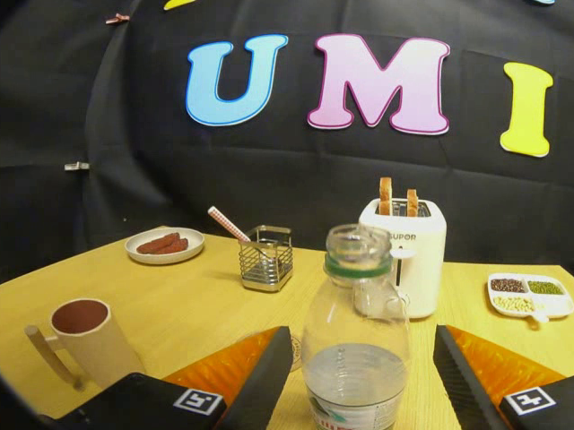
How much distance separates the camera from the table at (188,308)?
43.1 cm
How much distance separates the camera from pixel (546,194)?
53.7 cm
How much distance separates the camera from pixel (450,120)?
59.3 cm
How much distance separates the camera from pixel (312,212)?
75.2 cm
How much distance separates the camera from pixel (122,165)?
97.9 cm
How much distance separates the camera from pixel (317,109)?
69.5 cm
